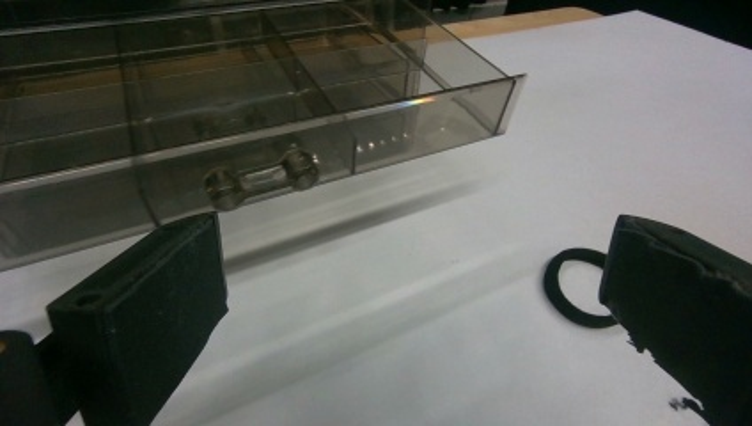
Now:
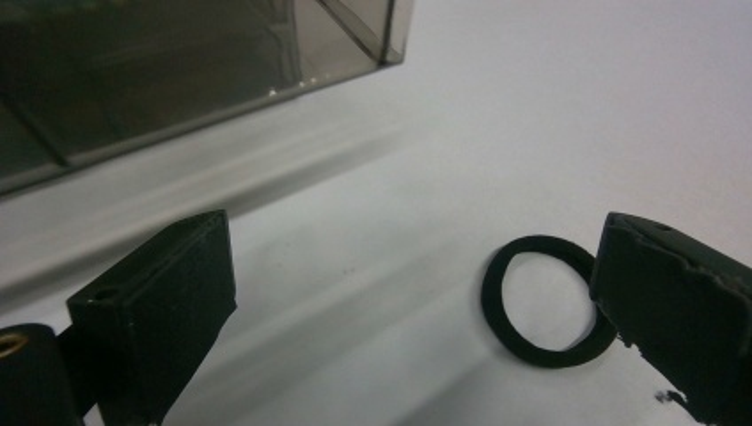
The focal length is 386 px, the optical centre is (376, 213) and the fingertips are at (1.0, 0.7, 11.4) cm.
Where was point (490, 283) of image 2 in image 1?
[549, 274]
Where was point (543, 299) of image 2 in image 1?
[586, 288]
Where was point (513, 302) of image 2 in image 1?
[567, 287]
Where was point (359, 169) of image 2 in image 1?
[454, 201]
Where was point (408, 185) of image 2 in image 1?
[490, 212]
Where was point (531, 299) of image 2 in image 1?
[578, 287]
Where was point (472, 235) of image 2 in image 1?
[537, 245]
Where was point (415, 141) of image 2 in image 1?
[493, 184]
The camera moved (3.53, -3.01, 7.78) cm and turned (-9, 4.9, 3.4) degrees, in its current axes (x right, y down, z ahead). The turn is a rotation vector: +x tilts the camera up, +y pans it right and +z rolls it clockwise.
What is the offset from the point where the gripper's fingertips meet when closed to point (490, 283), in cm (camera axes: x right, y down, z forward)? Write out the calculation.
Same point in image 1: (549, 274)
Lens distortion: small
With the camera's turn undone = (549, 274) rotated by (9, -4.9, -3.4) degrees = (511, 203)
Shift in y = 203 - 283 = -80 px
Pixels from centre = 203 - 213 = -10 px
Depth = (focal length × move down - pixels from centre × move ahead) / shift = (386 × (-3.01) - (-10) × 7.78) / (-80) = (-1161.86 - (-77.8)) / (-80) = -1084.06 / (-80) = 13.6 cm
Right of the camera = (x - centre x) × depth / focal length = (490 - 376) × 13.6 / 386 = 4.0 cm
Down from the camera = (y - centre y) × depth / focal length = (283 - 213) × 13.6 / 386 = 2.5 cm
From the fingertips = (right, down, depth) - fingertips = (4.0, 2.5, 13.6) - (1.0, 0.7, 11.4) = (3.0, 1.8, 2.2) cm
Would closing now pinch that exact spot? no
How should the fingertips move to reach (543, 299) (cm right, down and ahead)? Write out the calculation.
Same point in image 1: (586, 288)
Lens distortion: small
With the camera's turn undone = (586, 288) rotated by (9, -4.9, -3.4) degrees = (544, 214)
Shift in y = 214 - 299 = -85 px
Pixels from centre = 214 - 213 = 1 px
Depth = (focal length × move down - pixels from centre × move ahead) / shift = (386 × (-3.01) - 1 × 7.78) / (-85) = (-1161.86 - 7.78) / (-85) = -1169.64 / (-85) = 13.8 cm
Right of the camera = (x - centre x) × depth / focal length = (543 - 376) × 13.8 / 386 = 6.0 cm
Down from the camera = (y - centre y) × depth / focal length = (299 - 213) × 13.8 / 386 = 3.1 cm
From the fingertips = (right, down, depth) - fingertips = (6.0, 3.1, 13.8) - (1.0, 0.7, 11.4) = (5.0, 2.4, 2.4) cm
Would closing now pinch that exact spot? no
